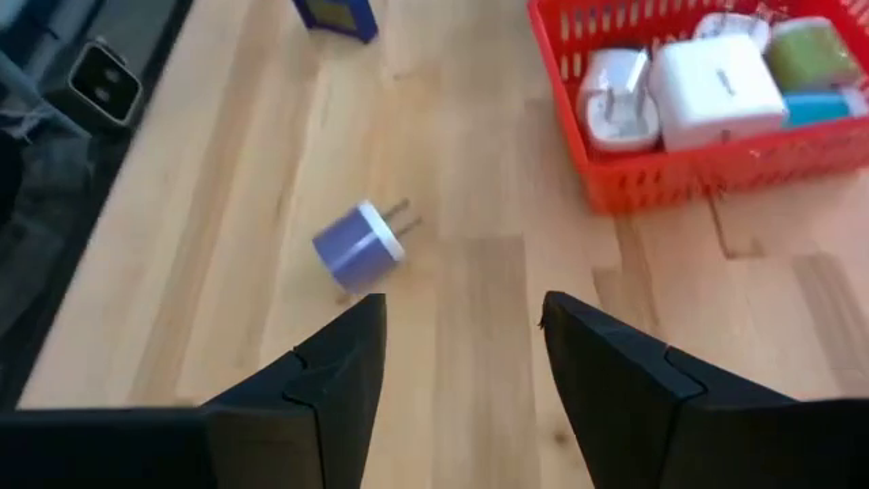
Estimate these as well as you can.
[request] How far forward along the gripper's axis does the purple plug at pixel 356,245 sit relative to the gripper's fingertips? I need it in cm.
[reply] 9.7 centimetres
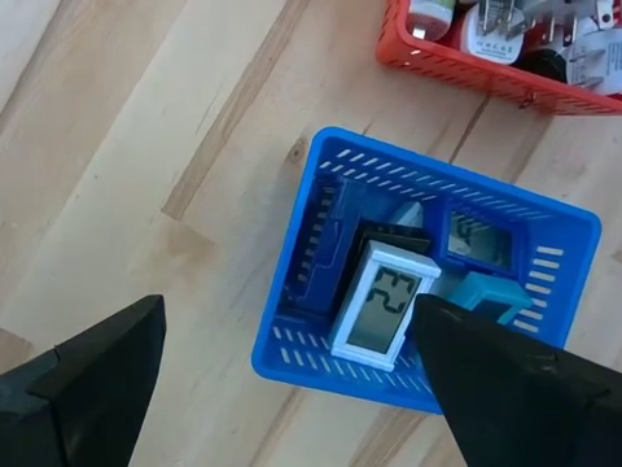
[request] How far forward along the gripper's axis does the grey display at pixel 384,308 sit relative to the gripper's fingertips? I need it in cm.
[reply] 9.2 centimetres
